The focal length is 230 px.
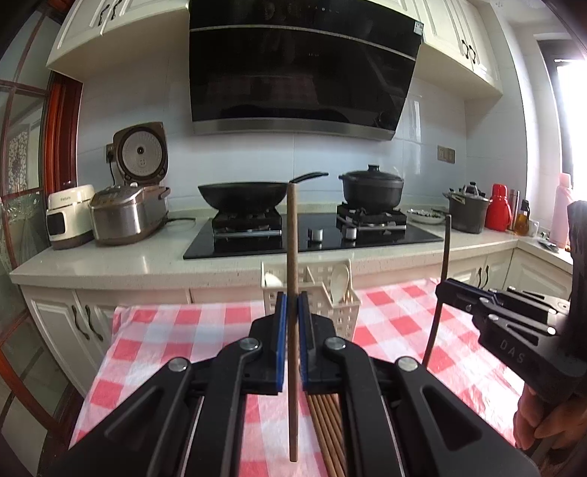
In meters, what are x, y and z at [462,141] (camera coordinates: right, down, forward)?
(1.159, -0.671, 1.168)

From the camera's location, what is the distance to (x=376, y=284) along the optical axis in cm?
58.0

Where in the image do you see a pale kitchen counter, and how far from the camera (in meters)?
(118,262), 0.490 meters

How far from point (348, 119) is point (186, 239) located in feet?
2.642

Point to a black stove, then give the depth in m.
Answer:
(312, 239), 0.620 m

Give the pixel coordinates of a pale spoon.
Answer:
[339, 279]

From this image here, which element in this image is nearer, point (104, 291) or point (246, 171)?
point (104, 291)

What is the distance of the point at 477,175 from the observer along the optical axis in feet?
3.780

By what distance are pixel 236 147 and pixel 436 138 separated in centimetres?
116.4

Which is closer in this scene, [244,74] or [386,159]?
[244,74]

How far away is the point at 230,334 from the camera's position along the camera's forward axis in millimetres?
410

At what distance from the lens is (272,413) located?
24.7cm

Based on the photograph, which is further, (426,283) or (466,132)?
(466,132)

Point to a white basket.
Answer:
(312,296)

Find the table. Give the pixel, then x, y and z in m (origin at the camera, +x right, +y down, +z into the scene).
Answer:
(189,333), at (-0.208, 0.189, 0.400)

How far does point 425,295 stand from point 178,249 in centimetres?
68.3

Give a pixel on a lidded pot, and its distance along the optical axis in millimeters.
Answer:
[371,189], 733 millimeters

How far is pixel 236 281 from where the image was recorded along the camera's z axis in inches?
18.94

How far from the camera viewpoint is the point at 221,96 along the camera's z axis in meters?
0.731

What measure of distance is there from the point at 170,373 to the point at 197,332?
1.323ft

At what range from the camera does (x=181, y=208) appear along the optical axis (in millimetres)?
984

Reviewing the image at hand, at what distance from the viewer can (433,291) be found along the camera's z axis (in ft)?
1.780

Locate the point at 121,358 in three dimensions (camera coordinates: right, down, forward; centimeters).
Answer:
(-32.0, 22.1, 29.9)
